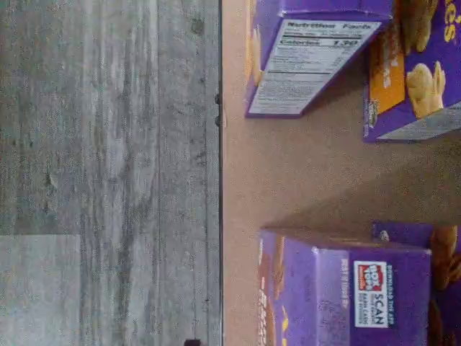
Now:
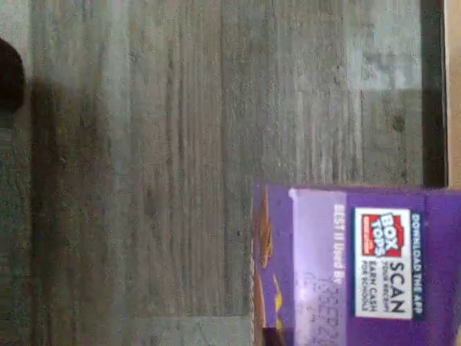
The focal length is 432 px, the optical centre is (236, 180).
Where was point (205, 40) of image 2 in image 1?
out of view
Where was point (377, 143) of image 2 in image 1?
[175, 46]
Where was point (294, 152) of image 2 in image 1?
[82, 54]
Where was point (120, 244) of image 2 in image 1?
out of view
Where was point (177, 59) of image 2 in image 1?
out of view
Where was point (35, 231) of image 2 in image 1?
out of view
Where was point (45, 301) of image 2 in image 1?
out of view
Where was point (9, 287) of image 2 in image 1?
out of view
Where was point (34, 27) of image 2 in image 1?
out of view
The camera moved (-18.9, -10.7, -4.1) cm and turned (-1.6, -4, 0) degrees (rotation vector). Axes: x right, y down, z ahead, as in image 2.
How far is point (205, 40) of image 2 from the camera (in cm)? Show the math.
In image 1: out of view, so can't triangulate
Depth ≈ 49.0 cm
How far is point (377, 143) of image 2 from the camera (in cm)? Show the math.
In image 1: (175, 46)
Lens distortion: small
Without the rotation = (175, 46) rotated by (1.6, 4, 0) degrees = (205, 34)
Parallax in x = 205 − 377 = -172 px
Pixels from centre = 205 − 236 = -31 px
Depth = (focal length × move right − pixels from centre × move ahead) / parallax = (432 × (-18.9) − (-31) × (-4.1)) / (-172) = (-8164.8 − 127.1) / (-172) = -8291.9 / (-172) = 48.2 cm
